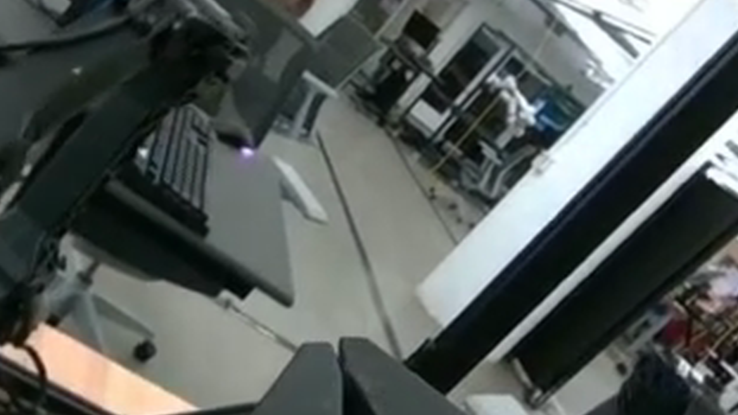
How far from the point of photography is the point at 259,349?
2926 millimetres

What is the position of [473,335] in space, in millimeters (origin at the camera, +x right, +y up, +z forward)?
(88, -113, 688)

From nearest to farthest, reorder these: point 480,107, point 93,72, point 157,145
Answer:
point 93,72
point 157,145
point 480,107

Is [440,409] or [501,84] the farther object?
[501,84]

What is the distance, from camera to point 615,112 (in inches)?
168.42

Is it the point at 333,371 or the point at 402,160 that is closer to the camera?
the point at 333,371

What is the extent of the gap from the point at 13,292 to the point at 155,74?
0.680ft

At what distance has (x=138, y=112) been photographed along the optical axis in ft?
1.940

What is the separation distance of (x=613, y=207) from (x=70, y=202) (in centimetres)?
44.1

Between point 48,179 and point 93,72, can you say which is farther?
point 48,179

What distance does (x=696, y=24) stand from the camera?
4134mm

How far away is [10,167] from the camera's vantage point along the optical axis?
425mm

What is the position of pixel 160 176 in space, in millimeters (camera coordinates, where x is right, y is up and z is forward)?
(-311, 46, 1111)

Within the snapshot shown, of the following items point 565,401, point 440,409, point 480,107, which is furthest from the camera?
point 480,107

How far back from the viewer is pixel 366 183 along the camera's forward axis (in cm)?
506.5

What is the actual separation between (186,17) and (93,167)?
148 millimetres

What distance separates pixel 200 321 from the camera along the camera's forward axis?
276.0 centimetres

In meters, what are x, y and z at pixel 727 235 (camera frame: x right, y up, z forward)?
(1.946, -0.164, 4.544)

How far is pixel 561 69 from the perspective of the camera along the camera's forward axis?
200.62 inches

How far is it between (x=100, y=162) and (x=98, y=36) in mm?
139

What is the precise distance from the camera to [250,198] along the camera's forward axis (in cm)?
140.4

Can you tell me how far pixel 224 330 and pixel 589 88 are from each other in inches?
125.87

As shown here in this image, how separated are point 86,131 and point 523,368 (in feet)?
14.905
